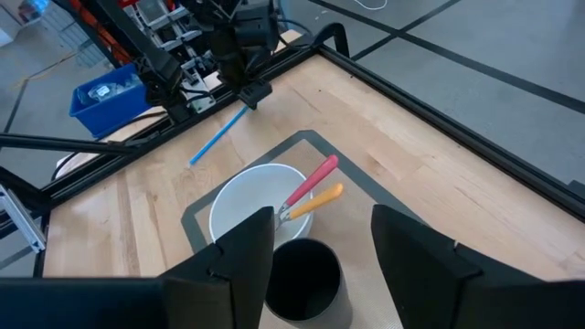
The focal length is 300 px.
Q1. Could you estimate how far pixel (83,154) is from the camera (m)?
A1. 0.729 meters.

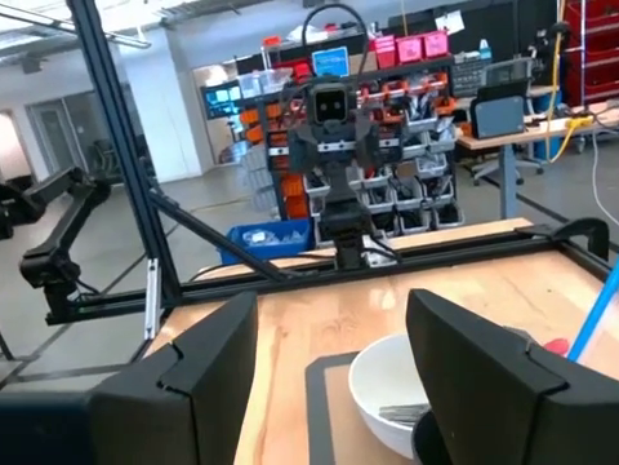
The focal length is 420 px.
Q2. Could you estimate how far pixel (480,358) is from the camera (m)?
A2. 0.073 meters.

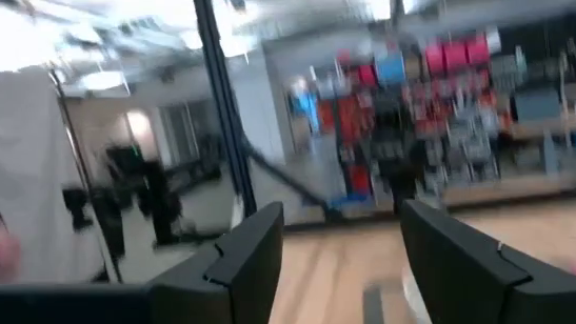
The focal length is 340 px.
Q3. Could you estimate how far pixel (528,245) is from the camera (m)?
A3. 0.521 meters.

